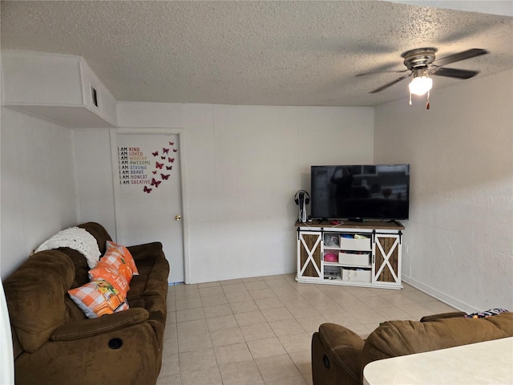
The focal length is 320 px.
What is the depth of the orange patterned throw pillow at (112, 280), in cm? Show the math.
Edge pixels: (90, 270), (129, 290)
True size ≈ 35.9 cm
Apparent size = √((129 - 90)² + (290 - 270)²) = 44 px
Depth = focal length · true size / apparent size = 320 · 35.9 / 44 = 261.1 cm
